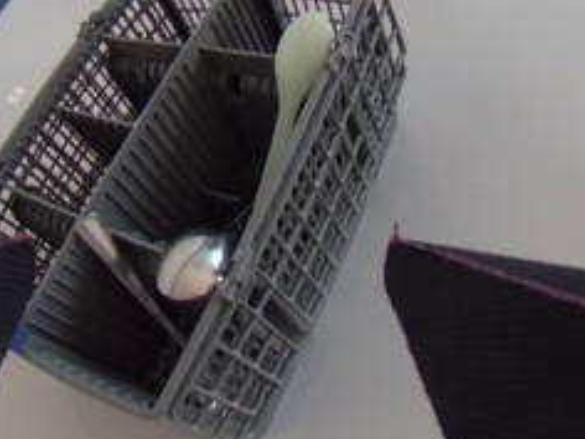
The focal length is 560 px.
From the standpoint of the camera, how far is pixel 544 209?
293mm

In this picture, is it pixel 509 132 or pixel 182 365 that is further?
pixel 509 132

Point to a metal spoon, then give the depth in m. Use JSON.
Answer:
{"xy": [179, 261], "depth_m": 0.207}

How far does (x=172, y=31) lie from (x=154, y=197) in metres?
0.14

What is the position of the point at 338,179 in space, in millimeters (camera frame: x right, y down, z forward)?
(21, -18, 259)

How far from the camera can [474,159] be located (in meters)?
0.32

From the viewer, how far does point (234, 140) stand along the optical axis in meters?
0.30

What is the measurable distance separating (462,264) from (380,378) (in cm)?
20.4

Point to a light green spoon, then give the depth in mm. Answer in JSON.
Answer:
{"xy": [301, 75], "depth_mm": 238}

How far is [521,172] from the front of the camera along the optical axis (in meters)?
0.31

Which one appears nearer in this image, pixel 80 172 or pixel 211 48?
pixel 211 48

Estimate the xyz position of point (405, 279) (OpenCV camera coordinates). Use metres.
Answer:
(0.023, 0.012, 0.111)

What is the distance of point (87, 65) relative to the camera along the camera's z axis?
0.970ft

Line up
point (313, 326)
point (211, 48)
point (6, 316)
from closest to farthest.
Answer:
1. point (6, 316)
2. point (211, 48)
3. point (313, 326)

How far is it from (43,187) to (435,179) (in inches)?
8.61

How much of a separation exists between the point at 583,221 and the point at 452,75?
0.13 metres

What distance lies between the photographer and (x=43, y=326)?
0.21m

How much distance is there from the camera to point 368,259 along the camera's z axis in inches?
12.21

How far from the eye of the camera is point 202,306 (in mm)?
211
